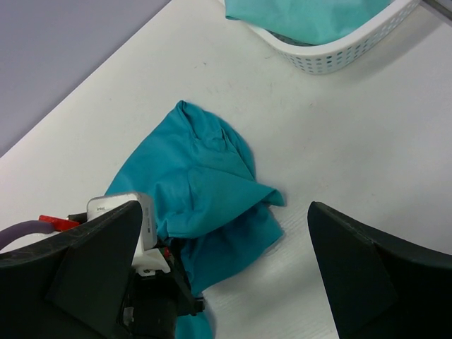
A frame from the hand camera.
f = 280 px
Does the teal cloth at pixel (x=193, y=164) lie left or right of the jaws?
left
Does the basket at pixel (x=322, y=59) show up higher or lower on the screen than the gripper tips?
higher
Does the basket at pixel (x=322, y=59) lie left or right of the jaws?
right
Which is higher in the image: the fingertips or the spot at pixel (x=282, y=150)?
the spot at pixel (x=282, y=150)
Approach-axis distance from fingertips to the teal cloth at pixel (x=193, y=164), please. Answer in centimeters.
~18.4 cm
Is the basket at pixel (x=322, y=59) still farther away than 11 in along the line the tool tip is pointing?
no
